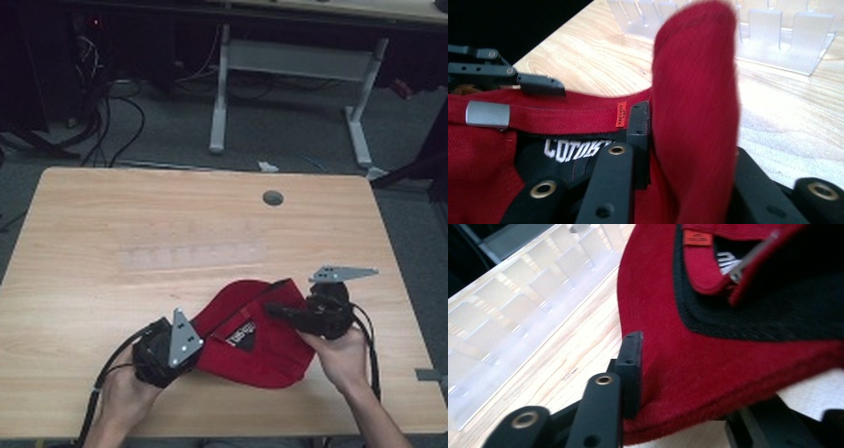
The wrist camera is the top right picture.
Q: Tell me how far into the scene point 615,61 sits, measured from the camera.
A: 33.4 centimetres
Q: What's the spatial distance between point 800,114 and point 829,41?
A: 10.0 centimetres
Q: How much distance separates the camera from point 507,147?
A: 17.5 centimetres
